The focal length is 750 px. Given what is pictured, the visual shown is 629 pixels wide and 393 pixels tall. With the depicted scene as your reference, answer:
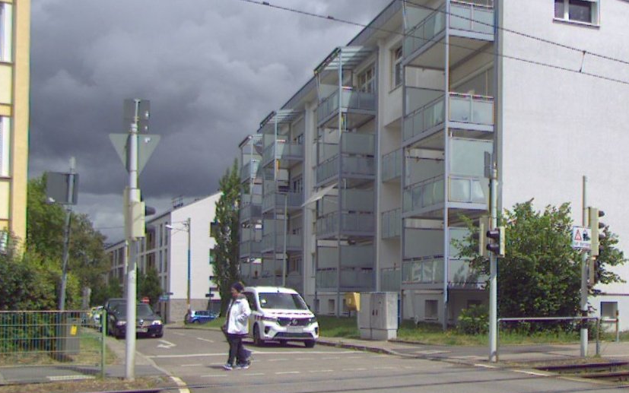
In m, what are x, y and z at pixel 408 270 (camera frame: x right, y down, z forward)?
(3.50, 2.64, 27.59)

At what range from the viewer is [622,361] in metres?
15.5

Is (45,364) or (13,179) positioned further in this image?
(13,179)

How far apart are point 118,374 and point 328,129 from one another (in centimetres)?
3369

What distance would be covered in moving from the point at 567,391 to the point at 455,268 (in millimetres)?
15355

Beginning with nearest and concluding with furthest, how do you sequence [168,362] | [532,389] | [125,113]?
[532,389] → [125,113] → [168,362]

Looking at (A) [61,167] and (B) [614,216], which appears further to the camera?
(B) [614,216]

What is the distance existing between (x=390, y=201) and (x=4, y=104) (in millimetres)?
21325

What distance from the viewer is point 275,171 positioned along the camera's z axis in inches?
2207

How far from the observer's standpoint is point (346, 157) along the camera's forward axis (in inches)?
1434

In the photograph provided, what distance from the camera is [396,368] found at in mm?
12982

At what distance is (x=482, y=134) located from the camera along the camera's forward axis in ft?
85.5

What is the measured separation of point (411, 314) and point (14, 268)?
18.8m

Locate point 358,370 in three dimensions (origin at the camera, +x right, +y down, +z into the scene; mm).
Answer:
(760, 2842, 12471)

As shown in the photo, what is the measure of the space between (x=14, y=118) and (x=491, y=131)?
15.2 m

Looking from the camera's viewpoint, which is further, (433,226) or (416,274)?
(433,226)

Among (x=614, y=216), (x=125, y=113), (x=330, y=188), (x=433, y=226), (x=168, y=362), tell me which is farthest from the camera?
(x=330, y=188)

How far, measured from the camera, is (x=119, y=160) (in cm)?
1237

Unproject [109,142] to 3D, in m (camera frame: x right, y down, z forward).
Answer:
(-3.31, -0.82, 12.48)

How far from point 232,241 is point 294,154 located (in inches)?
576

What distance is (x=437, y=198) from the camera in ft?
83.5

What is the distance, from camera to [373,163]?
36686mm

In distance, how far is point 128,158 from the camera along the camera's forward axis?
12335 mm
